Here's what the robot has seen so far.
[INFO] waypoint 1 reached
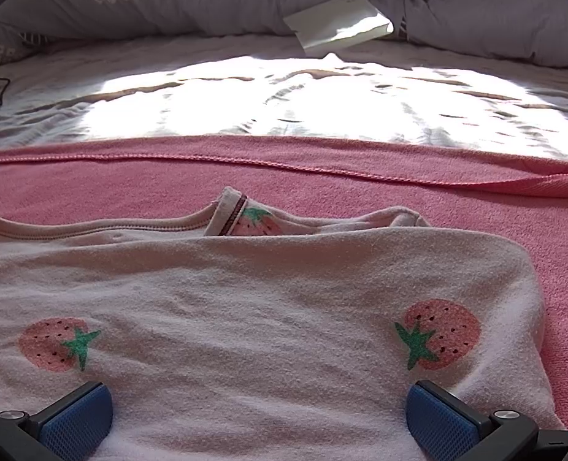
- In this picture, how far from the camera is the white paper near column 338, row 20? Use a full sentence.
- In camera coordinates, the white paper near column 338, row 20 has a depth of 65.0 cm.
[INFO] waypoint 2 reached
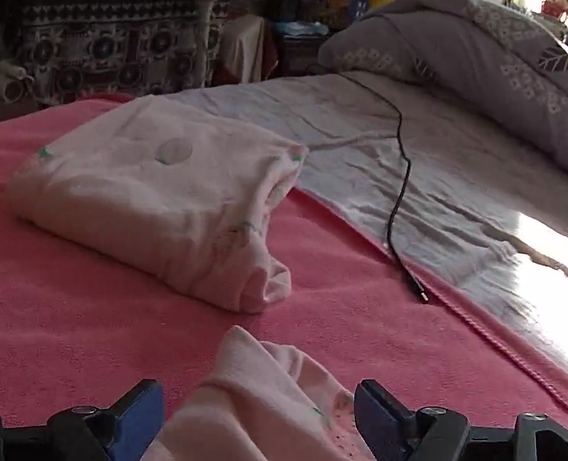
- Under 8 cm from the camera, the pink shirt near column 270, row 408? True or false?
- false
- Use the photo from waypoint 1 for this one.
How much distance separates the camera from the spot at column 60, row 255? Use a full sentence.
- The depth of the spot at column 60, row 255 is 20.3 cm.
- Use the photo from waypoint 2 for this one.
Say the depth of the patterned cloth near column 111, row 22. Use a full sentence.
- In camera coordinates, the patterned cloth near column 111, row 22 has a depth of 124.6 cm.
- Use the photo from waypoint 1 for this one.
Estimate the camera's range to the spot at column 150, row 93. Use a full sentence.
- Looking through the camera, the spot at column 150, row 93 is about 49.6 cm away.
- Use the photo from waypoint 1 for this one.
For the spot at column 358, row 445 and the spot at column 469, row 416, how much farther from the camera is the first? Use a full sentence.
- How much farther the spot at column 358, row 445 is than the spot at column 469, row 416 from the camera: 3.2 cm.
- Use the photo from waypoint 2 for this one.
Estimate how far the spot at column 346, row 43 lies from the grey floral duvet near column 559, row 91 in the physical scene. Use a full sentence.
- A string stretched from the grey floral duvet near column 559, row 91 to the spot at column 346, row 43 would measure 44.1 cm.
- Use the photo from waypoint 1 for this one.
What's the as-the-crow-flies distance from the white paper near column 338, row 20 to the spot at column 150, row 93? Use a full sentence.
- Going straight from the white paper near column 338, row 20 to the spot at column 150, row 93 covers 32.6 cm.
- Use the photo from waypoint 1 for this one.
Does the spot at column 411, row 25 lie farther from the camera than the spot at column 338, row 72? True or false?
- true
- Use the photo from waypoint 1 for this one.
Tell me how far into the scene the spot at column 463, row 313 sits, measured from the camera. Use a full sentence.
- The spot at column 463, row 313 lies at roughly 16.3 cm from the camera.
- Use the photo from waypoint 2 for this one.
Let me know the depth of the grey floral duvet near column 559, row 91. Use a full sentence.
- The grey floral duvet near column 559, row 91 has a depth from the camera of 68.8 cm.
